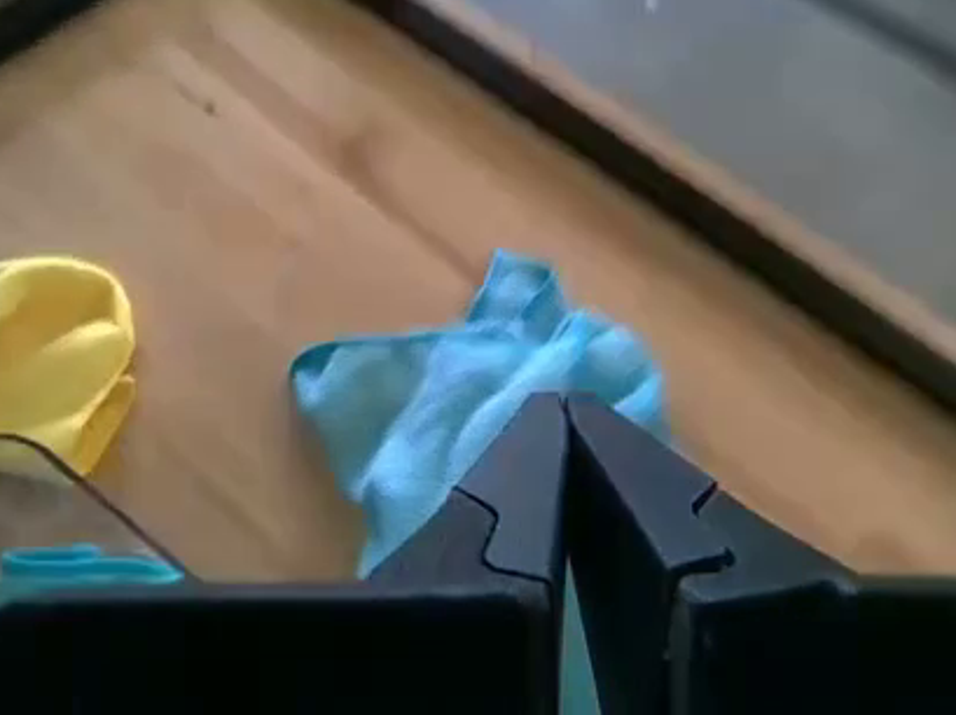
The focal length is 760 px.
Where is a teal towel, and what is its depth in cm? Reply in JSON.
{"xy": [407, 398], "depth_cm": 32.8}
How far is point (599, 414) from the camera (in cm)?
9.7
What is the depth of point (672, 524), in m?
0.067
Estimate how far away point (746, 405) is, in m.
0.360
